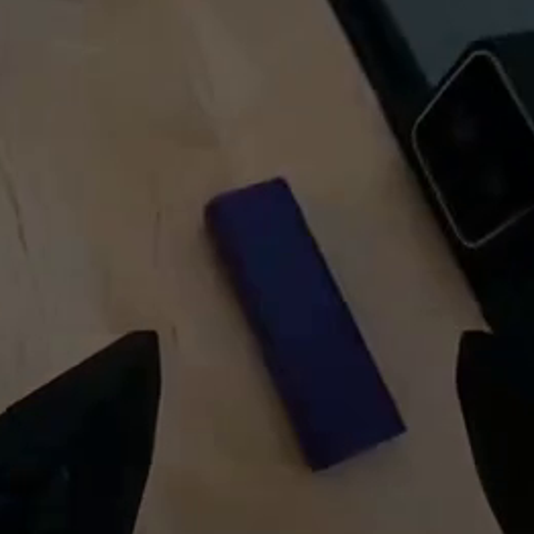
1. From the camera, how far is the dark purple block located at (325, 376)?
(A) 54 mm (B) 166 mm (C) 78 mm (D) 114 mm
B
2. Do you know how wide the dark purple block located at (325, 376) is (mm)?
25 mm
3. How much length does the dark purple block located at (325, 376) have?
(A) 76 mm (B) 38 mm
A
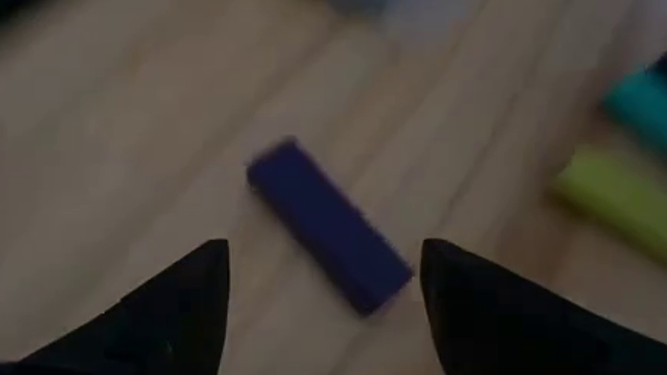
4. From the camera, how far is the dark purple block located at (357, 257)?
(A) 123 mm (B) 186 mm (C) 82 mm
B
